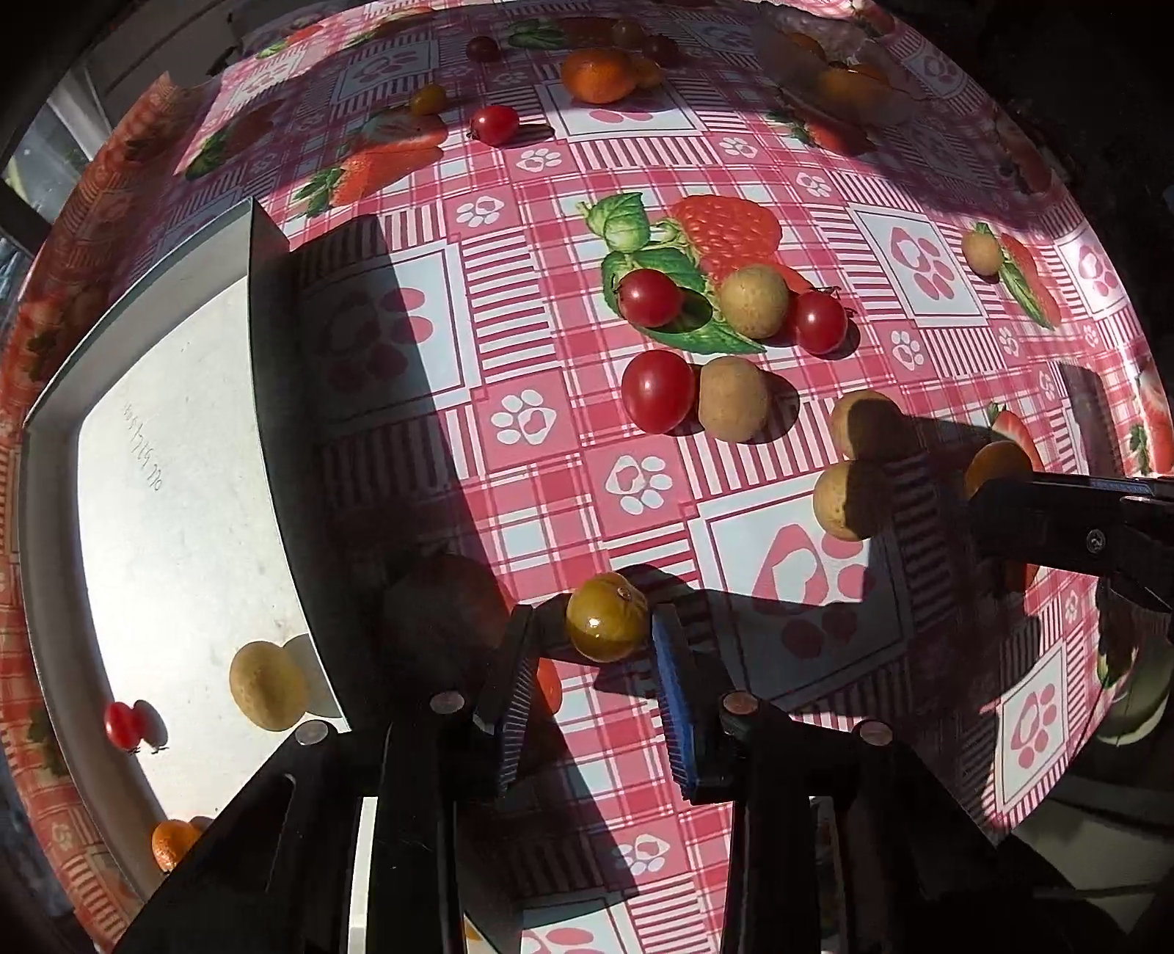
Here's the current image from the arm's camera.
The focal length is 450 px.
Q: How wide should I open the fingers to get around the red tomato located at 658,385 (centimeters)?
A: approximately 2.1 cm
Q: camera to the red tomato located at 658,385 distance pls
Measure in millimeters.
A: approximately 121 mm
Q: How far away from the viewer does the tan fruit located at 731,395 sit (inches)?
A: approximately 4.7 in
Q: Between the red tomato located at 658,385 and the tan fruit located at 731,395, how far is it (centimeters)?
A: approximately 2.1 cm
